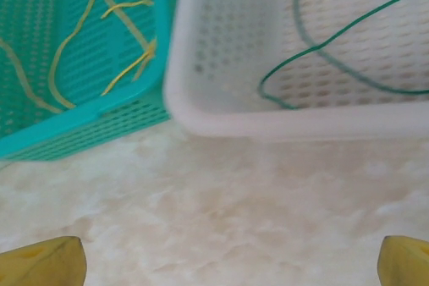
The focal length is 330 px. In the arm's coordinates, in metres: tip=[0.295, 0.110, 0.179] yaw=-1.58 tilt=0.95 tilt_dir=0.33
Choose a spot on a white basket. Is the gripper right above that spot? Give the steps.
White basket: at (315, 119)
Going straight down, the gripper lands at: (330, 266)
Error right in the picture ≈ 0.017 m (measured in the arm's xy plane; from this camera angle, the point appears left of the landing spot)
Error up in the picture ≈ 0.065 m
Picture right, in the arm's axes = (cos(yaw), sin(yaw)) = (cos(-1.58), sin(-1.58)) = (-0.009, -1.000)
Picture up, in the arm's axes = (-sin(yaw), cos(yaw)) = (1.000, -0.009)
Move = error right × picture right + error up × picture up = 0.017 × (-0.009, -1.000) + 0.065 × (1.000, -0.009) = (0.065, -0.018) m
New position = tip + move = (0.295, 0.110) + (0.065, -0.018) = (0.360, 0.092) m
Length of the move = √(0.065² + (-0.018)²) = 0.067 m
Lined up (within 0.02 m)? 0.067 ≥ 0.02, so no
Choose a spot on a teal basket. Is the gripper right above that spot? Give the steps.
Teal basket: at (61, 132)
Going straight down, the gripper lands at: (330, 266)
Error right in the picture ≈ -0.171 m
Error up in the picture ≈ 0.093 m
Picture right, in the arm's axes = (cos(yaw), sin(yaw)) = (cos(-1.58), sin(-1.58)) = (-0.009, -1.000)
Picture up, in the arm's axes = (-sin(yaw), cos(yaw)) = (1.000, -0.009)
Move = error right × picture right + error up × picture up = -0.171 × (-0.009, -1.000) + 0.093 × (1.000, -0.009) = (0.095, 0.170) m
New position = tip + move = (0.295, 0.110) + (0.095, 0.170) = (0.390, 0.280) m
Length of the move = √(0.095² + 0.170²) = 0.195 m
Lined up (within 0.02 m)? 0.195 ≥ 0.02, so no
